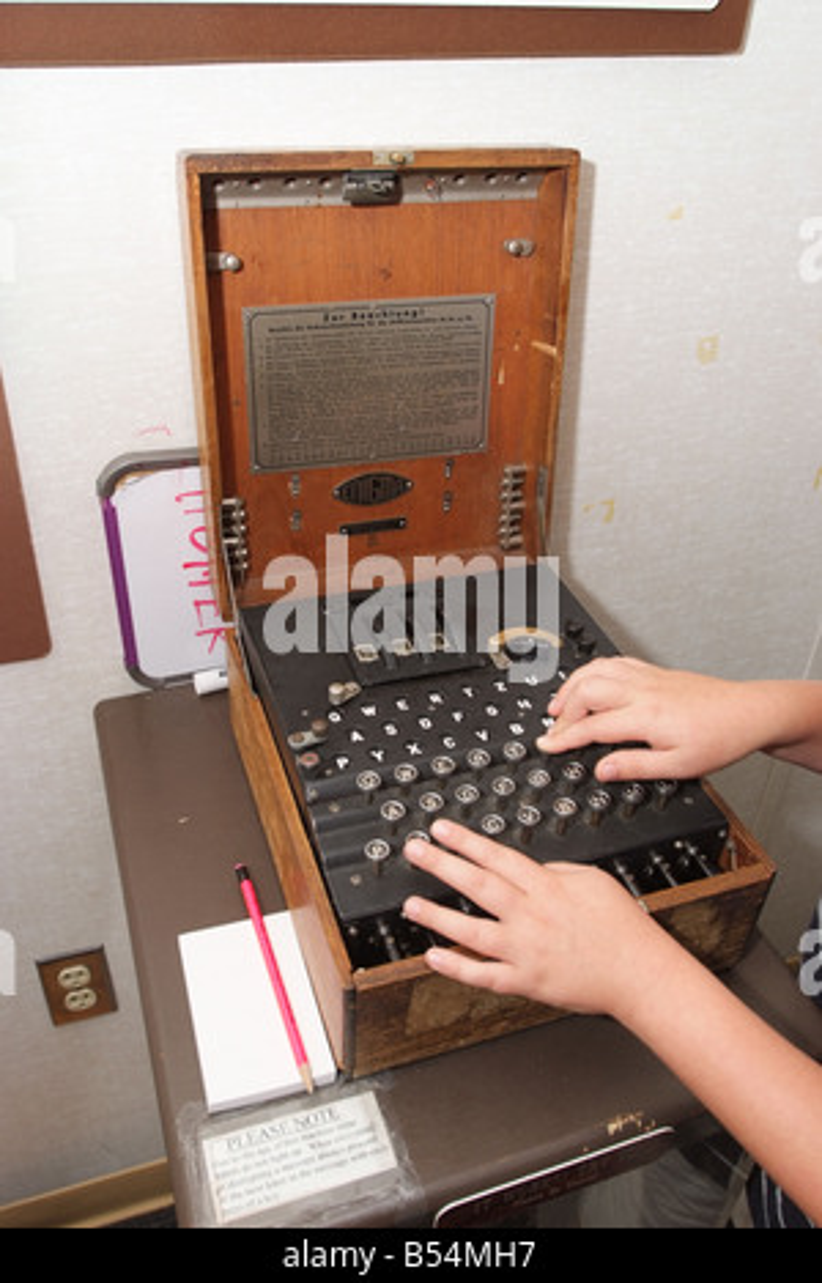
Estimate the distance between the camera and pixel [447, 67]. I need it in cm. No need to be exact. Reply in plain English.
83 cm.
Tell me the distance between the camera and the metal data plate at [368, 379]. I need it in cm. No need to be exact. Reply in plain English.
That's 86 cm.
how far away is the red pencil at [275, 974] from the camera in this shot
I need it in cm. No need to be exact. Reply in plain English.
It's roughly 75 cm from the lens.
